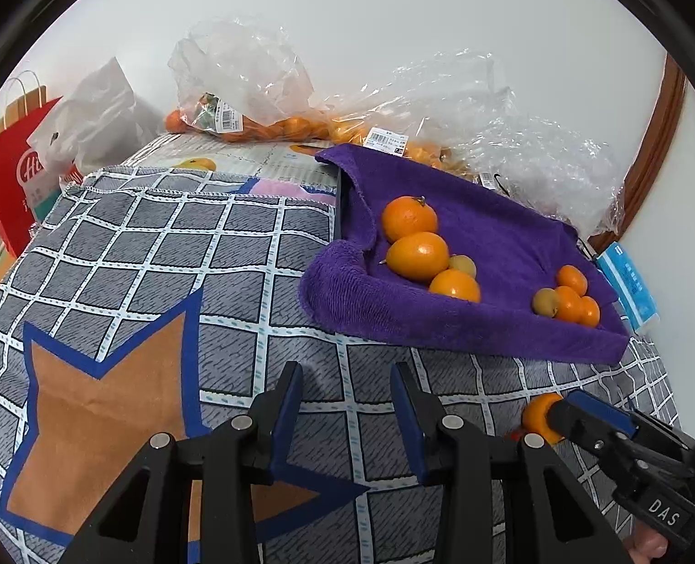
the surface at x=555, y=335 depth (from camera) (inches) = 6.1
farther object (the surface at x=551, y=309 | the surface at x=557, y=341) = surface at x=551, y=309
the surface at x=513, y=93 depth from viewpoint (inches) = 13.7
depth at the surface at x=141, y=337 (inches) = 4.3
